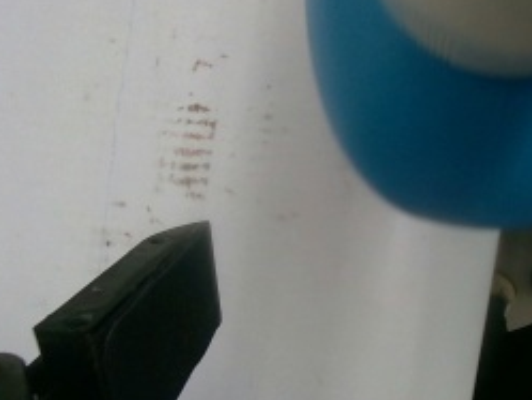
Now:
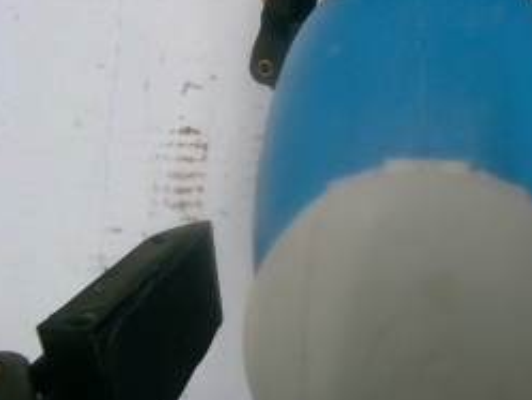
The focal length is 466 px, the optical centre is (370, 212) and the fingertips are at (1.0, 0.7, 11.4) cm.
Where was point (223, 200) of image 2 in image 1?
[228, 177]
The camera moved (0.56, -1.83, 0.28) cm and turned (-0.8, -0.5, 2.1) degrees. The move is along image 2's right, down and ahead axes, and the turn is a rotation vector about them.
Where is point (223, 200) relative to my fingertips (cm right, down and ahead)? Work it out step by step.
Match in image 1: (228, 177)
Lens distortion: small
Corrected for the turn = (228, 177) rotated by (0.8, 0.5, -2.1) degrees = (231, 176)
Shift in y = 176 - 200 = -24 px
Pixels from centre = 176 - 212 = -36 px
Depth = (focal length * move down - pixels from centre * move ahead) / shift = (466 * (-1.83) - (-36) * 0.28) / (-24) = (-852.78 - (-10.08)) / (-24) = -842.7 / (-24) = 35.1 cm
Right of the camera = (x - centre x) * depth / focal length = (223 - 370) * 35.1 / 466 = -11.1 cm
Down from the camera = (y - centre y) * depth / focal length = (200 - 212) * 35.1 / 466 = -0.9 cm
Offset = (right, down, depth) - fingertips = (-11.1, -0.9, 35.1) - (1.0, 0.7, 11.4) = (-12.1, -1.6, 23.7) cm
Between the fingers? no
